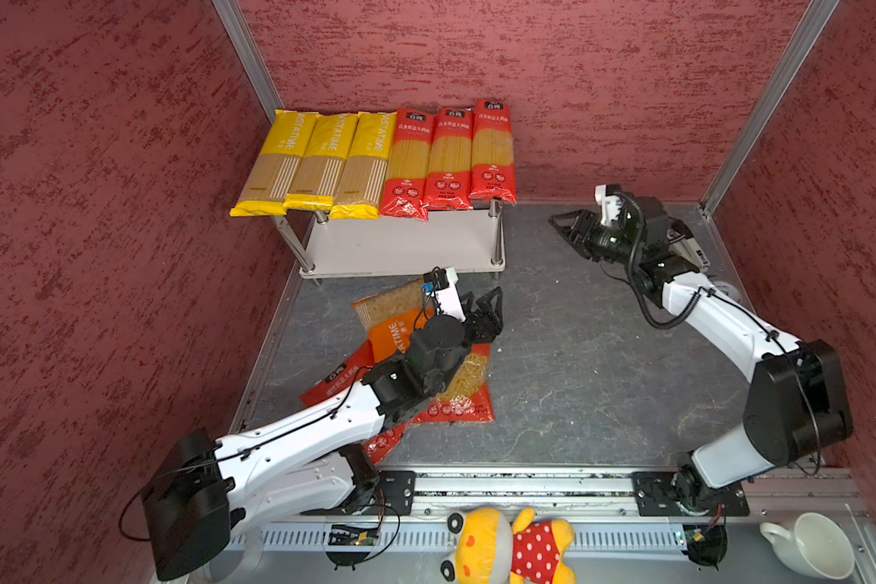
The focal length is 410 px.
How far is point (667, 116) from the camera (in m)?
1.04
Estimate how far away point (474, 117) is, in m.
0.87
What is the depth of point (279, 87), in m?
0.99
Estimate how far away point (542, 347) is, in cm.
94.9
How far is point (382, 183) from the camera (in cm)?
75.7
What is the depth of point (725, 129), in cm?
107.6
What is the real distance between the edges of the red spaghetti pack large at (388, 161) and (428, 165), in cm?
7.8
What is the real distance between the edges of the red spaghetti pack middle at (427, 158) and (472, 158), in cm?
8.7
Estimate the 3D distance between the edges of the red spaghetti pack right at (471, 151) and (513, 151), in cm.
8.3
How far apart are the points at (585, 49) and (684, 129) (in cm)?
36.3
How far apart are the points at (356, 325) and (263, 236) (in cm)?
31.4
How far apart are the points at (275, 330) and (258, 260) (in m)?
0.18
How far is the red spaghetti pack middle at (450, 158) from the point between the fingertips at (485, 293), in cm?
26.7
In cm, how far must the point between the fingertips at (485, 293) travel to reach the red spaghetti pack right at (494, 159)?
25.8
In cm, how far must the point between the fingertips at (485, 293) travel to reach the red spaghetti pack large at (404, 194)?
23.2
